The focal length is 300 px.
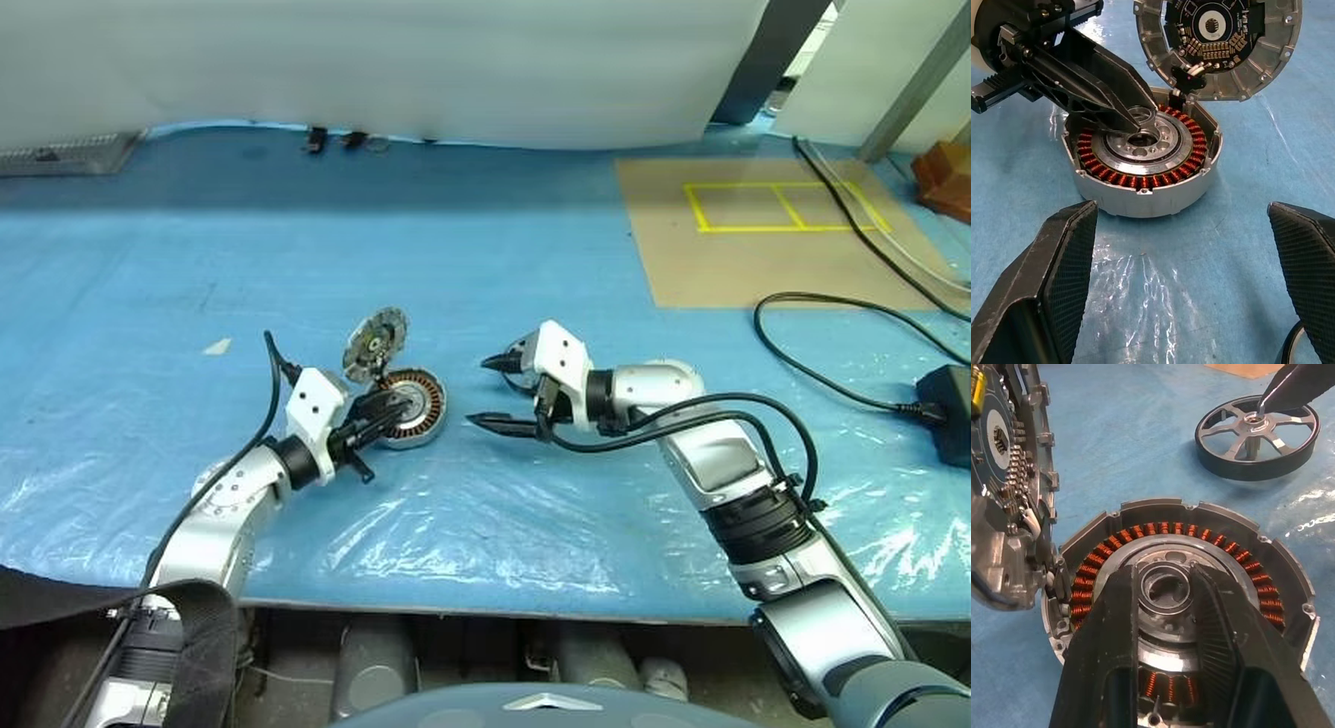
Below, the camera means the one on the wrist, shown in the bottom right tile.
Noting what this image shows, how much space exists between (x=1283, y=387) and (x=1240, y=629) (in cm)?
12.8

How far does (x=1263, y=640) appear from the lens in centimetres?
6.3

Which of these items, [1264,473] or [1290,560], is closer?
[1290,560]

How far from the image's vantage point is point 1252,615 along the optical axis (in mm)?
70

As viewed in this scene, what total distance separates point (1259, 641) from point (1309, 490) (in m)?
0.167

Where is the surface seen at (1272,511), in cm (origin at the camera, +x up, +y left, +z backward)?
(2.0, -7.1, -18.3)

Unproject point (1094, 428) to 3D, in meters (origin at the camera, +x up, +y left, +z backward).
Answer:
(0.096, 0.047, -0.242)

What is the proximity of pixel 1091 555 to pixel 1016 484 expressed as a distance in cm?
4.2

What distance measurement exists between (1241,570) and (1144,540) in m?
0.039

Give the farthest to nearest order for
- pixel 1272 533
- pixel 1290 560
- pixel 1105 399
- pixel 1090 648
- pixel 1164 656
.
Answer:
pixel 1105 399 → pixel 1272 533 → pixel 1290 560 → pixel 1164 656 → pixel 1090 648

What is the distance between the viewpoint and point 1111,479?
198 mm

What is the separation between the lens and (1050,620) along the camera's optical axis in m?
0.097

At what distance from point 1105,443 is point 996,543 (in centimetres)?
17.8

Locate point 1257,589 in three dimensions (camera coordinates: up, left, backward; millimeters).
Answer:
(-16, -38, -111)

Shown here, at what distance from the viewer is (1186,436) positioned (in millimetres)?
239

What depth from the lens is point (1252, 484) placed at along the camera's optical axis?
0.205m

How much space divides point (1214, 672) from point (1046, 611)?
0.185 ft

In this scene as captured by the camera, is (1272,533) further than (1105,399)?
No

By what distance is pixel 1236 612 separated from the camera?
0.070 meters

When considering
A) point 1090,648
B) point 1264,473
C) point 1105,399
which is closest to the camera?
point 1090,648

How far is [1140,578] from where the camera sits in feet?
0.335

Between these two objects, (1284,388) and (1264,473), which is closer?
(1284,388)

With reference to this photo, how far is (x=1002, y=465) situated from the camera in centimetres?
8.2
